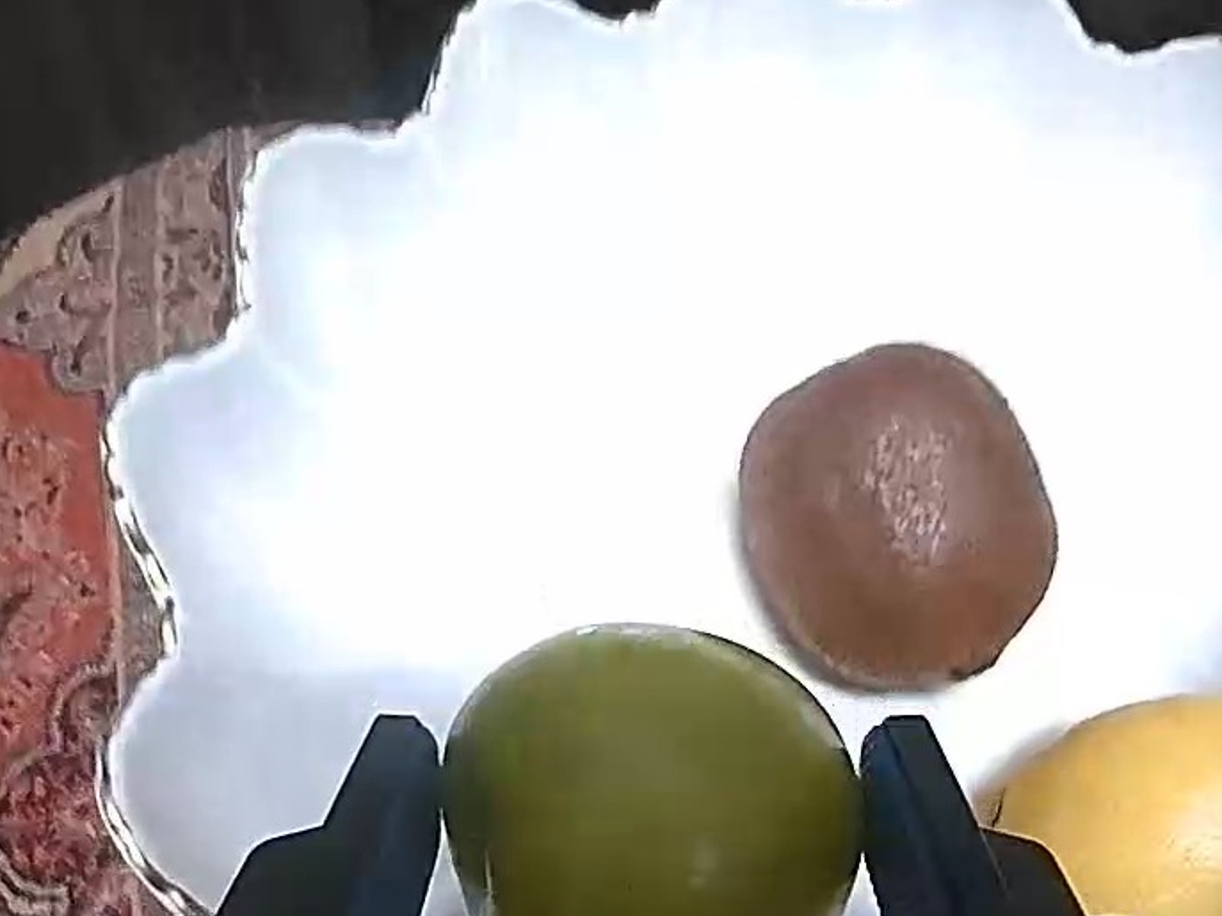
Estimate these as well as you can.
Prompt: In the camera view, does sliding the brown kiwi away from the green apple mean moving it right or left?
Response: right

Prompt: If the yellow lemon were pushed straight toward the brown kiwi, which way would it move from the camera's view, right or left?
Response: left

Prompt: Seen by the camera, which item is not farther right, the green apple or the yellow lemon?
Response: the green apple

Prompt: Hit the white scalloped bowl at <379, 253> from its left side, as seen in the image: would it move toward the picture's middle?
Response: yes

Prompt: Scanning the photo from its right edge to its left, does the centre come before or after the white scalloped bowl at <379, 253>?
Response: before

